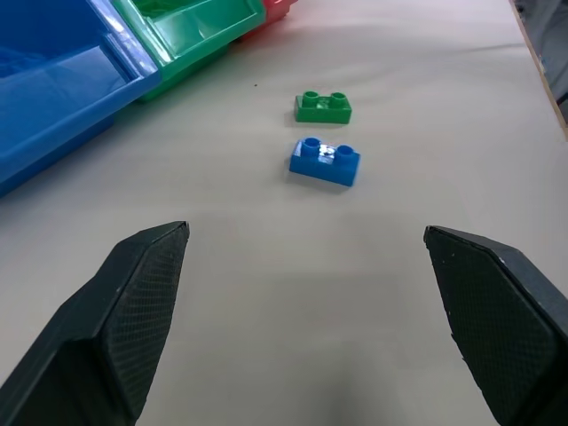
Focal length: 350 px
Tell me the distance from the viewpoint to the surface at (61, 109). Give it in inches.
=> 5.4
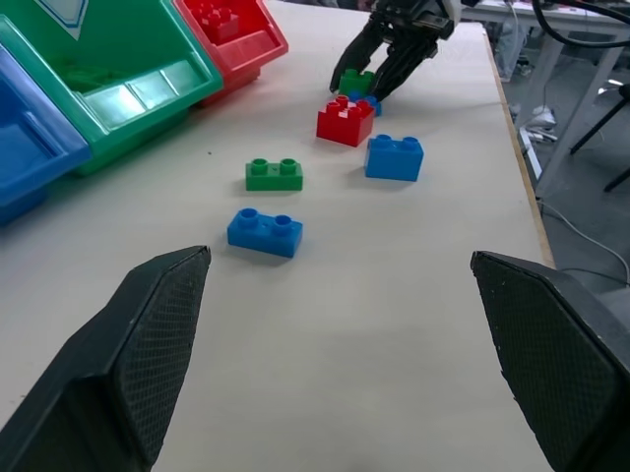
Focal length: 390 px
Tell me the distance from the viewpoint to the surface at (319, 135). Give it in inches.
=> 11.1
